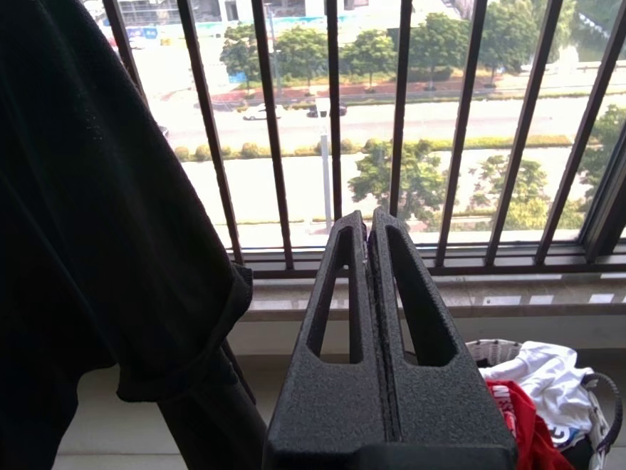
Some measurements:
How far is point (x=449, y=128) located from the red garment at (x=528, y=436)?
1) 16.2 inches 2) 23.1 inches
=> 2)
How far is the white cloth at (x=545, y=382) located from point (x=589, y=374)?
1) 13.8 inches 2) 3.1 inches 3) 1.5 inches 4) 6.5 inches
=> 2)
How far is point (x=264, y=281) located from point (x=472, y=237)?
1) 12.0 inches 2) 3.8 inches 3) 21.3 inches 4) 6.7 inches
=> 3)
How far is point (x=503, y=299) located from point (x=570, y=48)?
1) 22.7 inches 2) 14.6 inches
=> 1)
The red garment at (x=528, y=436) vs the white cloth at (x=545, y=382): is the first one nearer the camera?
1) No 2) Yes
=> 2)
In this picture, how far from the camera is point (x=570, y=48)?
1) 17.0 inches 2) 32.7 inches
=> 2)
